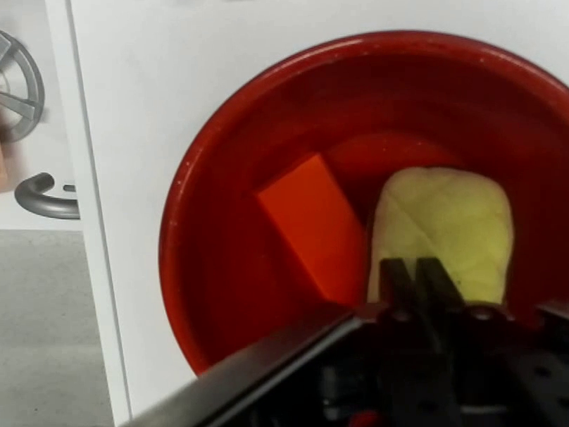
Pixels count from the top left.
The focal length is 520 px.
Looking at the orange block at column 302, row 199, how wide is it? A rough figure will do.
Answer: 3 centimeters
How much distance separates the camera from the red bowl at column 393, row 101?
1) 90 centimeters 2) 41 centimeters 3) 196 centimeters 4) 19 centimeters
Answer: 4
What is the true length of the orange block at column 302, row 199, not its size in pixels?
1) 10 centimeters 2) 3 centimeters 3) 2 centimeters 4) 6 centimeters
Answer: 4
